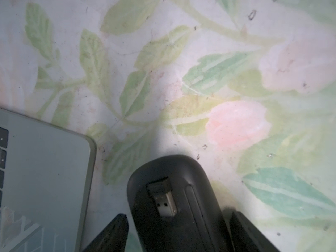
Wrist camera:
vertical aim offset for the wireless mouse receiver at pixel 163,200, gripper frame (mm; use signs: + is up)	+25
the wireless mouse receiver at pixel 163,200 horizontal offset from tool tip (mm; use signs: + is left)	+8
